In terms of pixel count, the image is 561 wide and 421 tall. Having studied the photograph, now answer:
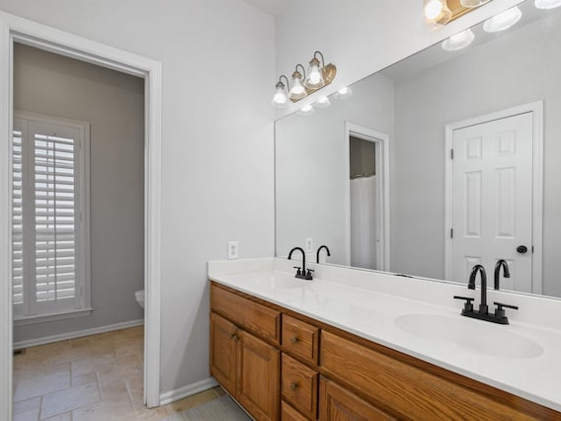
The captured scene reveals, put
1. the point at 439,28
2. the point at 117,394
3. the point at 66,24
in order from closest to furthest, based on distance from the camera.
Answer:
the point at 439,28
the point at 66,24
the point at 117,394

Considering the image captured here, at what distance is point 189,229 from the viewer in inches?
80.8

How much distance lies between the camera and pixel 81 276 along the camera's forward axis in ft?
10.0

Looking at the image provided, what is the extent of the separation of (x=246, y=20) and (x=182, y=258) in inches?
72.7

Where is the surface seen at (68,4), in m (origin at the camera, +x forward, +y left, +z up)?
(1.67, 1.16, 1.13)

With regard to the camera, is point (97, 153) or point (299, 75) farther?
point (97, 153)

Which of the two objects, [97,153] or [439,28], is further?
[97,153]

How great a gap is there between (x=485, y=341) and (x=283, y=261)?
4.70 feet

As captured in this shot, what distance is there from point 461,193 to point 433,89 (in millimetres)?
531

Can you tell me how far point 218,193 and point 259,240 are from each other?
49cm

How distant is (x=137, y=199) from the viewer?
3.40m

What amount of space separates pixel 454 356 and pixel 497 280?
1.75ft

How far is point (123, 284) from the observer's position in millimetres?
3316

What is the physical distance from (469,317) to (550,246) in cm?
39

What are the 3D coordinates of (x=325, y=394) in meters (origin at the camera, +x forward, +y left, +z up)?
(1.16, -0.17, -0.71)

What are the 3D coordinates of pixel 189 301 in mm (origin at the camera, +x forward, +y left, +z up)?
(2055, 617, -619)

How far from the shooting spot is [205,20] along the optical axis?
2.14 m

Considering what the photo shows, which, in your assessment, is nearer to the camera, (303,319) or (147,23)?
(303,319)

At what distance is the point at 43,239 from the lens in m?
2.85

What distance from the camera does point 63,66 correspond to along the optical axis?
117 inches

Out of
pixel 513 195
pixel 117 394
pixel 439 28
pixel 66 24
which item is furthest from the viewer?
pixel 117 394

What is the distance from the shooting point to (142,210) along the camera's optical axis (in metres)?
3.44

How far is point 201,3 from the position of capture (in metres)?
2.12
